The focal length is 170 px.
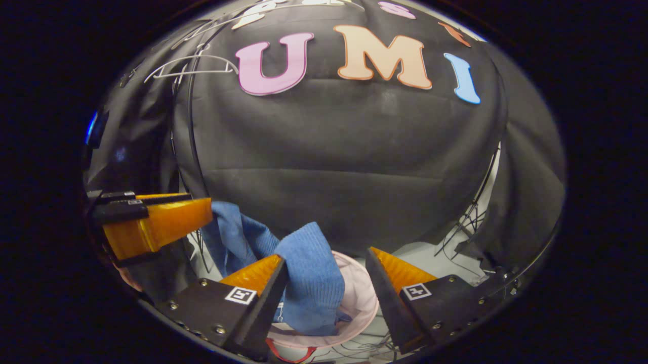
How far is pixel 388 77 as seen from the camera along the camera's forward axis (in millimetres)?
375

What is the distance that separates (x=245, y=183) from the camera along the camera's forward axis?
1.967ft

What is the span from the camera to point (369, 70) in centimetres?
36.6

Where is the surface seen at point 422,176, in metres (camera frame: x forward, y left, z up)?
(0.551, -0.381, 0.043)

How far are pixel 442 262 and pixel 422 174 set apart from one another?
3.904 feet

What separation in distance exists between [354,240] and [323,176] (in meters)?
0.422

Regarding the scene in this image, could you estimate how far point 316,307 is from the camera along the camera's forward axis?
0.117m

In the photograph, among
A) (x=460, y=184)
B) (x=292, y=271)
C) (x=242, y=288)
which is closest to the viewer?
(x=242, y=288)

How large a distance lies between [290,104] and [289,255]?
0.483 metres

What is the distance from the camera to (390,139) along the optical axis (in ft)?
1.600

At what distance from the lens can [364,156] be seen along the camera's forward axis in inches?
20.54

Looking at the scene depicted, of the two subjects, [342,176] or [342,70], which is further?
[342,176]

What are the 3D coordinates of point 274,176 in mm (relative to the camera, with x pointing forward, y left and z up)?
(575, 184, 40)

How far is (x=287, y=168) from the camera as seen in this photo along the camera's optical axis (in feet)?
1.822

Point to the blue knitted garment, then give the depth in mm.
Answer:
(309, 273), 122 mm

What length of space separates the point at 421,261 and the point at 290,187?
124.3 centimetres

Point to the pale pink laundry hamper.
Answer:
(362, 298)

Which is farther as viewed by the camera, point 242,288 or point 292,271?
point 292,271

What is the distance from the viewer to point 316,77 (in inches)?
15.55
